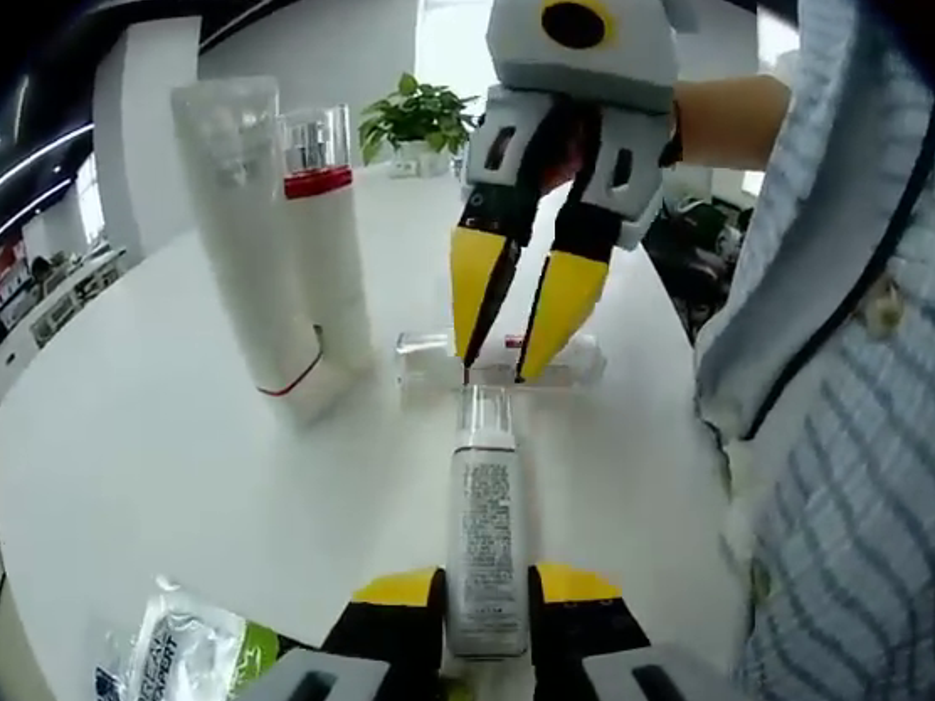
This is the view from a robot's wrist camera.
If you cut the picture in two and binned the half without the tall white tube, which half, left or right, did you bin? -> right
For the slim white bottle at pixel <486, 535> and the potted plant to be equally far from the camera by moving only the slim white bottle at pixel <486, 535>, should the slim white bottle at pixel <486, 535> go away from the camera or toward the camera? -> away from the camera
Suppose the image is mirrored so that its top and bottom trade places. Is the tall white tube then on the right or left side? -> left
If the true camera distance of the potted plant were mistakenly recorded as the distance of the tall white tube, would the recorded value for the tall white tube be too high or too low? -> too high
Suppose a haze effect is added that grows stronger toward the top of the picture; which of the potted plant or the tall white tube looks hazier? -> the potted plant
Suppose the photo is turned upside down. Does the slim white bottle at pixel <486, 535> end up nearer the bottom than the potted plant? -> no
